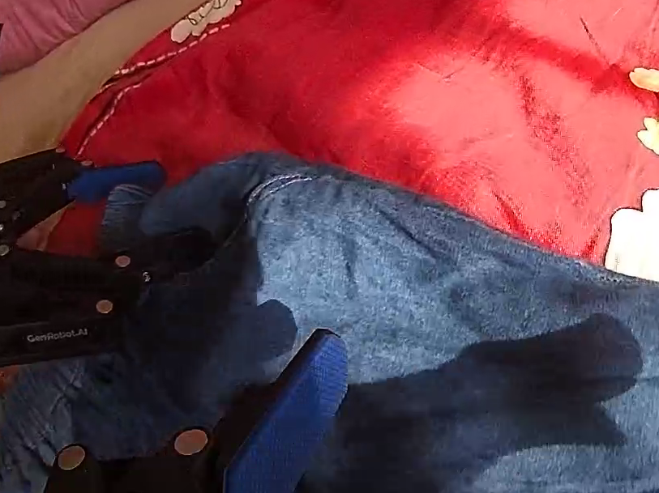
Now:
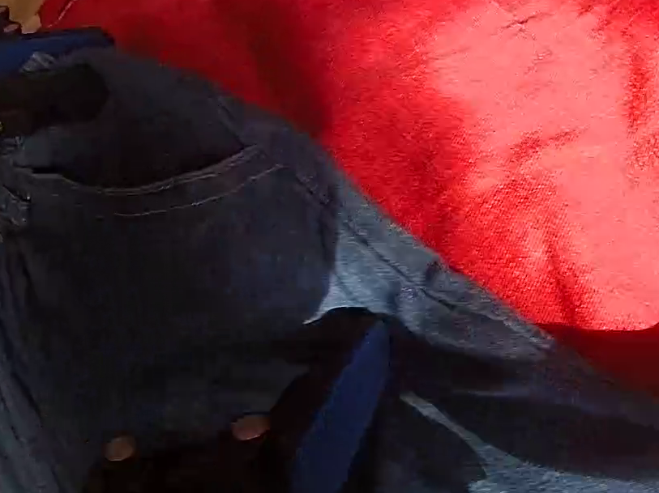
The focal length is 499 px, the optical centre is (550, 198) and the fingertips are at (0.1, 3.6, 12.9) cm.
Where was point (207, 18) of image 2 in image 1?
[229, 122]
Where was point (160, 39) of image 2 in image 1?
[192, 146]
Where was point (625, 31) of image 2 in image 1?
[513, 65]
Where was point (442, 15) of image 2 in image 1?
[395, 84]
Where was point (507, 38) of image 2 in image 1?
[440, 87]
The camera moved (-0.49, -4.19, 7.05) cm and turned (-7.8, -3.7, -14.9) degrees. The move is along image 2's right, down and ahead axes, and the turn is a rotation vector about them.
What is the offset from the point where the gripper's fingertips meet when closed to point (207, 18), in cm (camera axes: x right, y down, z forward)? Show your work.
Match in image 1: (229, 122)
Lens distortion: too large to triangulate
Depth ≈ 14.4 cm
Right of the camera ≈ -12.7 cm
Down from the camera ≈ -6.7 cm
From the fingertips = (right, down, depth) − fingertips = (-12.7, -6.7, 14.4) − (0.1, 3.6, 12.9) = (-12.8, -10.3, 1.5) cm
Between the fingers? no
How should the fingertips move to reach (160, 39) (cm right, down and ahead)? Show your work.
Match in image 1: (192, 146)
Lens distortion: too large to triangulate
Depth ≈ 14.1 cm
Right of the camera ≈ -15.1 cm
Down from the camera ≈ -6.2 cm
From the fingertips = (right, down, depth) − fingertips = (-15.1, -6.2, 14.1) − (0.1, 3.6, 12.9) = (-15.2, -9.8, 1.2) cm
Between the fingers? no
